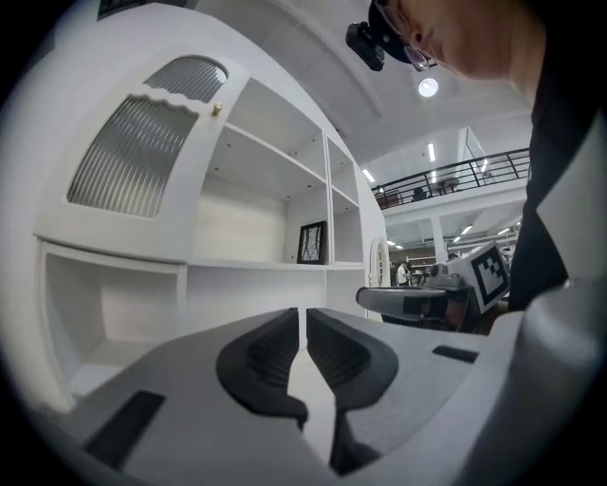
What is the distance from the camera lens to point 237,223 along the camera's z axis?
20.05 inches

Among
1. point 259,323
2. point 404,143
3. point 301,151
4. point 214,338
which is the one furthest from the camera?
point 404,143

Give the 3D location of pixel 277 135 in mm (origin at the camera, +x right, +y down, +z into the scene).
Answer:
(-133, -518, 603)

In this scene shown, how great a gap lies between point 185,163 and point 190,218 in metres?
0.10

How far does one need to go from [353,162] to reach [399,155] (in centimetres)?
511.2

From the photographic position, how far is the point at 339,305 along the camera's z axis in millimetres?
748

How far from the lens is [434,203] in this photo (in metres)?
2.90

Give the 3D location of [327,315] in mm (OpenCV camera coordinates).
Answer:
(16, 54, 94)

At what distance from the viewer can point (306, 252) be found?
510 millimetres

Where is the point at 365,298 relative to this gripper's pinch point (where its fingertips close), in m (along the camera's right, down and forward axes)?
(0.067, 0.018, 0.050)

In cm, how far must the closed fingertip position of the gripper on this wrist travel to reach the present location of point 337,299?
73.2

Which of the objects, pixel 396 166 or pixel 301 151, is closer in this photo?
pixel 301 151

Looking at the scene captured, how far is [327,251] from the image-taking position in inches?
18.93

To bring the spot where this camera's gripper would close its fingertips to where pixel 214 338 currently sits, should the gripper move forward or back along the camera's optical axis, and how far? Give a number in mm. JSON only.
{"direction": "back", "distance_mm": 49}

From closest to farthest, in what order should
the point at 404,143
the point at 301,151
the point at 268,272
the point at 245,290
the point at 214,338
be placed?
the point at 214,338 < the point at 245,290 < the point at 268,272 < the point at 301,151 < the point at 404,143

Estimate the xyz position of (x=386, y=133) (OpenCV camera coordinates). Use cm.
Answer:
(256.1, -335.4, 348.0)

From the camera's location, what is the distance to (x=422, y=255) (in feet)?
16.05

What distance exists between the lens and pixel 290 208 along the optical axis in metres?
0.67

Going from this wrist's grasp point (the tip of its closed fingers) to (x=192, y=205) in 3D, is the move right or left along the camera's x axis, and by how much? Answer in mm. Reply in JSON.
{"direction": "left", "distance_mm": 199}

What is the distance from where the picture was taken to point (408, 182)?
3926 mm

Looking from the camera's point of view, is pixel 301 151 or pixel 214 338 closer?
pixel 214 338

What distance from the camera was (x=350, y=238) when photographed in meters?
0.74

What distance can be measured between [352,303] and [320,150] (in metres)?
0.77

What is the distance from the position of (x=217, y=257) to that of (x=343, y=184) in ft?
2.49

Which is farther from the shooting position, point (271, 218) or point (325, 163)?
point (271, 218)

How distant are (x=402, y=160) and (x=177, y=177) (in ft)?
19.81

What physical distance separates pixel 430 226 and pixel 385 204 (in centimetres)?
153.5
